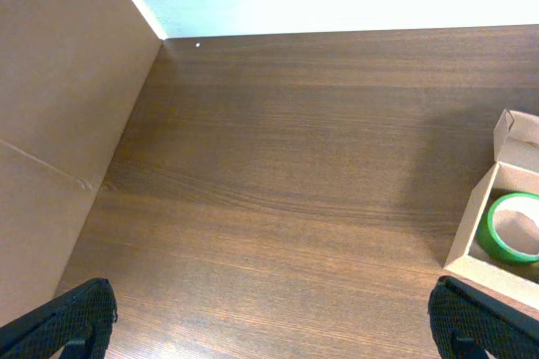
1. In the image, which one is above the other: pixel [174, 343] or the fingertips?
the fingertips
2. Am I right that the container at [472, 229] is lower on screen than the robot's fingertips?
no
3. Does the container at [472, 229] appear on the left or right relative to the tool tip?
right
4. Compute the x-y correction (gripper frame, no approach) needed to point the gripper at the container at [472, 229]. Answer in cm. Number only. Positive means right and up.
(24.0, -15.8)
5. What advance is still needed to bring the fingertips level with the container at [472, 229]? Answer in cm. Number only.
26.1
